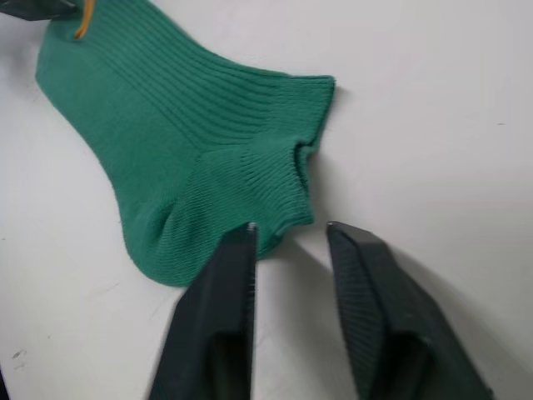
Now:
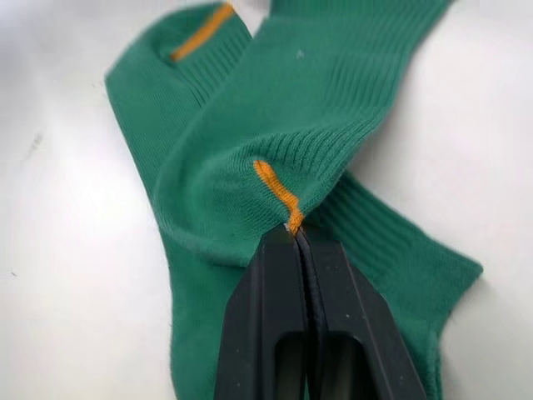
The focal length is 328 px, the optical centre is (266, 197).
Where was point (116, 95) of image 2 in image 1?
[51, 82]
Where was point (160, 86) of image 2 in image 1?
[79, 61]
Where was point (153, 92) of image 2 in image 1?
[76, 67]
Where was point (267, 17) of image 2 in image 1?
out of view
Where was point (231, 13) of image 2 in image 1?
out of view
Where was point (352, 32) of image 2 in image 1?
out of view
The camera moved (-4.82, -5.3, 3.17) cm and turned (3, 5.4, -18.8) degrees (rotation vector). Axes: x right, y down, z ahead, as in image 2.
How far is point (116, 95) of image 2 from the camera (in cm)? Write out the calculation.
Match in image 1: (51, 82)
Lens distortion: small
Corrected for the turn = (51, 82) rotated by (-3, -5.4, 18.8) degrees = (59, 24)
Shift in y = 24 - 95 = -71 px
Pixels from centre = 24 - 197 = -173 px
Depth = (focal length × move down - pixels from centre × move ahead) / shift = (328 × (-5.3) - (-173) × 3.17) / (-71) = (-1738.4 - (-548.41)) / (-71) = -1189.99 / (-71) = 16.8 cm
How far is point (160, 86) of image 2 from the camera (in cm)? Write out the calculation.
Match in image 1: (79, 61)
Lens distortion: small
Corrected for the turn = (79, 61) rotated by (-3, -5.4, 18.8) degrees = (96, 15)
Shift in y = 15 - 86 = -71 px
Pixels from centre = 15 - 197 = -182 px
Depth = (focal length × move down - pixels from centre × move ahead) / shift = (328 × (-5.3) - (-182) × 3.17) / (-71) = (-1738.4 - (-576.94)) / (-71) = -1161.46 / (-71) = 16.4 cm
